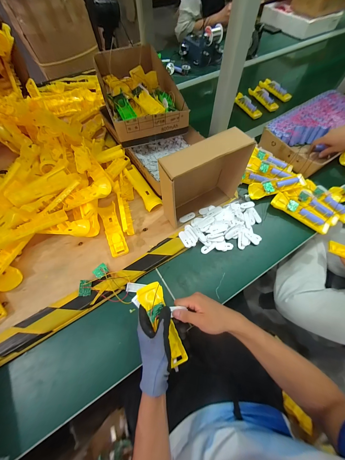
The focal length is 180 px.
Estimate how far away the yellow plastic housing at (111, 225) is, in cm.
49.6
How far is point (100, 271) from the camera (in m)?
0.44
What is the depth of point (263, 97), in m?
0.79
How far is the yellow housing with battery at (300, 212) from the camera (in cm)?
51.7
